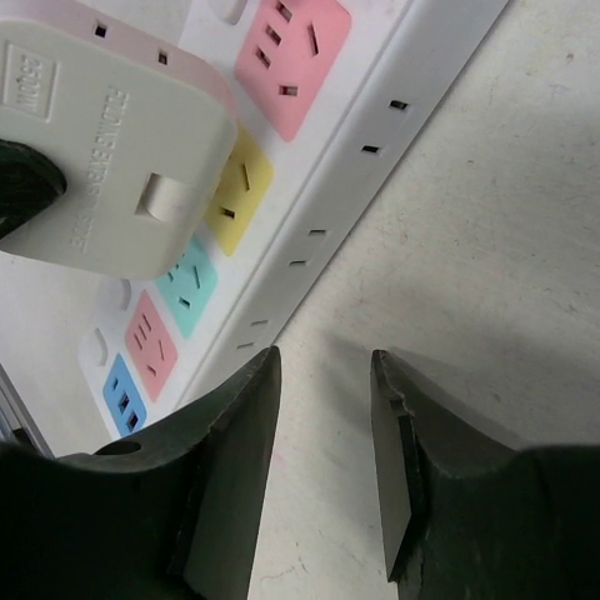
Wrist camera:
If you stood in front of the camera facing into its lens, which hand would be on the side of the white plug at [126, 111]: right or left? Right.
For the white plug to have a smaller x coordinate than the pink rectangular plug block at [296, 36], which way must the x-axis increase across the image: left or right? Right.
